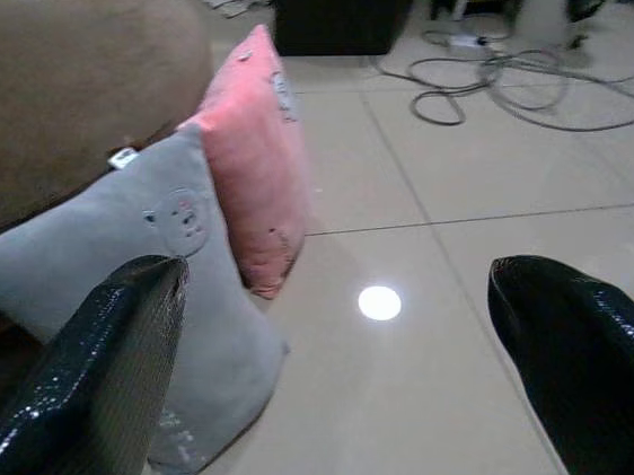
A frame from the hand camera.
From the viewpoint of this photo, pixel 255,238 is 69.2 centimeters away.
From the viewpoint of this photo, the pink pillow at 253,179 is 62.1 centimeters away.
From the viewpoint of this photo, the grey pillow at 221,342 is 53.2 centimeters away.
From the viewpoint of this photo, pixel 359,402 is 68.9 centimeters away.
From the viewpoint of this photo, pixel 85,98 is 50.0 centimeters away.
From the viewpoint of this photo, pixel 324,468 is 62.2 centimeters away.
